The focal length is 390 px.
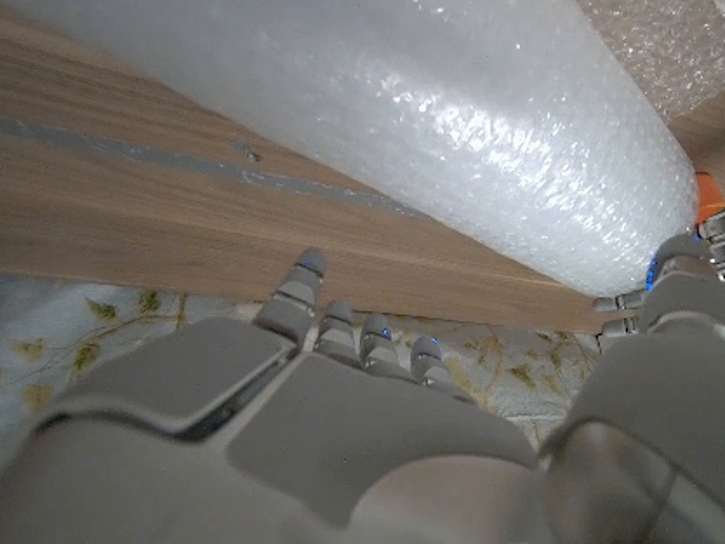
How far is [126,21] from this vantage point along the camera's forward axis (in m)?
0.132

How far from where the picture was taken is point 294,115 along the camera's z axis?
0.493ft

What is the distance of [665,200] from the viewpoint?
0.201 m

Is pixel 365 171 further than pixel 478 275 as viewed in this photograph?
No

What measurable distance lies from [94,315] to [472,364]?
503mm

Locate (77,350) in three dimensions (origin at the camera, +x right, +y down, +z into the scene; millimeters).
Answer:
(-327, 88, 528)

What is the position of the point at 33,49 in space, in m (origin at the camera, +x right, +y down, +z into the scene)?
(-0.188, -0.120, 0.278)

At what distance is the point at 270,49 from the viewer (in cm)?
13.2

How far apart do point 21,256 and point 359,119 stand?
49.8cm

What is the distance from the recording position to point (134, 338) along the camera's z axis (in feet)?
1.782

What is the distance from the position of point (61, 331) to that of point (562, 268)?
566 mm

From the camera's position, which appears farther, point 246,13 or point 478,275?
point 478,275

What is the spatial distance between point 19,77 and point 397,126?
0.898 feet

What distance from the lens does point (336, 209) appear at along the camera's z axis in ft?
1.298

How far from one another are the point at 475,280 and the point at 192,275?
1.176 ft

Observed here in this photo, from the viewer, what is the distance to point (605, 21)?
0.221 m

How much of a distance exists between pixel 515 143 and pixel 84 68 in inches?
10.79

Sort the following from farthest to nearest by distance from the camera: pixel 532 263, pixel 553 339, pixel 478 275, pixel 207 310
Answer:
1. pixel 553 339
2. pixel 207 310
3. pixel 478 275
4. pixel 532 263

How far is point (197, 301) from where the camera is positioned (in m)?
0.569

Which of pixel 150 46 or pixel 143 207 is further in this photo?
pixel 143 207

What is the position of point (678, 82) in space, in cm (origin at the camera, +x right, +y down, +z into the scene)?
(22.8, -12.8, 24.8)

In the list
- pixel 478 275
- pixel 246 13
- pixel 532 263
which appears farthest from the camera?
pixel 478 275

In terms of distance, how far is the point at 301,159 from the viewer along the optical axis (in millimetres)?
340
